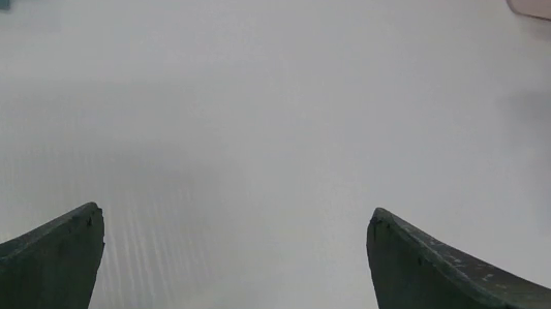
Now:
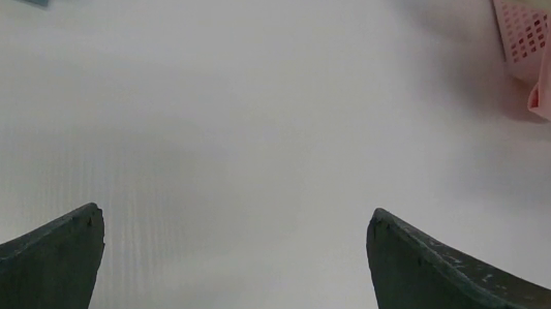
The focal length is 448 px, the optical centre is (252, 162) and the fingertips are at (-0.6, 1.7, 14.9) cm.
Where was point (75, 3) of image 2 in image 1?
[39, 3]
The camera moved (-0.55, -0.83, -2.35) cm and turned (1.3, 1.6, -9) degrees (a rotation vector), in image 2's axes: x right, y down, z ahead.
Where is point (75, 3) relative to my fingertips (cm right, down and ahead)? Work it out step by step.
Match in image 1: (39, 3)
Lens distortion: small
Without the rotation = (39, 3) rotated by (-1.3, -1.6, 9) degrees = (52, -20)
Parallax in x = 52 − 75 = -23 px
Pixels from centre = 52 − 252 = -200 px
Depth = (focal length × move right − pixels from centre × move ahead) / parallax = (448 × (-0.55) − (-200) × (-2.35)) / (-23) = (-246.4 − 470) / (-23) = -716.4 / (-23) = 31.1 cm
Right of the camera = (x − centre x) × depth / focal length = (75 − 252) × 31.1 / 448 = -12.3 cm
Down from the camera = (y − centre y) × depth / focal length = (3 − 162) × 31.1 / 448 = -11.0 cm
From the fingertips = (right, down, depth) − fingertips = (-12.3, -11.0, 31.1) − (-0.6, 1.7, 14.9) = (-11.7, -12.7, 16.2) cm
Between the fingers? no
